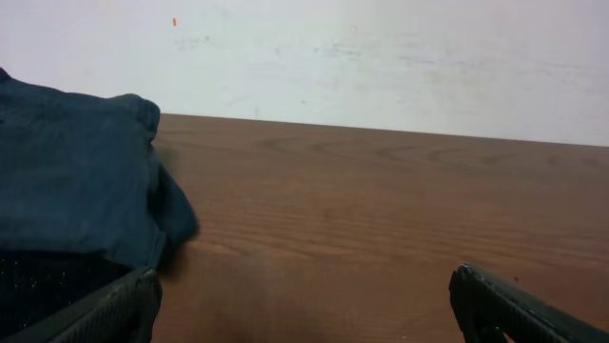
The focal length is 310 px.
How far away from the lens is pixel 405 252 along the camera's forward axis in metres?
0.340

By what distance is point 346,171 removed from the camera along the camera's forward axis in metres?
0.478

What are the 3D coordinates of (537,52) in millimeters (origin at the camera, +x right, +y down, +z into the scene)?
(423, -219, 561)

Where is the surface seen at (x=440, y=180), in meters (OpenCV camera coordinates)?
(0.206, 0.013, 0.478)

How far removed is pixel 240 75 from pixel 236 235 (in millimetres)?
335

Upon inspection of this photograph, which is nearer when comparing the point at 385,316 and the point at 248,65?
the point at 385,316

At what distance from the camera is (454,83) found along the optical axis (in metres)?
0.586

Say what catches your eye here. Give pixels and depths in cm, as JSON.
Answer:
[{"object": "pale wall", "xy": [382, 57], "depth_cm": 55.7}]

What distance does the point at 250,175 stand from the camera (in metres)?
0.440

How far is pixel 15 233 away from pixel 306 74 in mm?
469

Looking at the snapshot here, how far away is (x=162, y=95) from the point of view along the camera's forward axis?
1.887 ft

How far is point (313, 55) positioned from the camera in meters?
0.550

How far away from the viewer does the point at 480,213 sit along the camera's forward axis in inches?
16.21

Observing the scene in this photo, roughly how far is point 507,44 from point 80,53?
0.757 meters

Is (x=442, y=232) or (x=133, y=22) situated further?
(x=133, y=22)

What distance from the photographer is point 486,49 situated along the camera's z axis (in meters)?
0.555

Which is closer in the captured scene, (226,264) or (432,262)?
(226,264)

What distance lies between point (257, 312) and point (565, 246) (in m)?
0.376
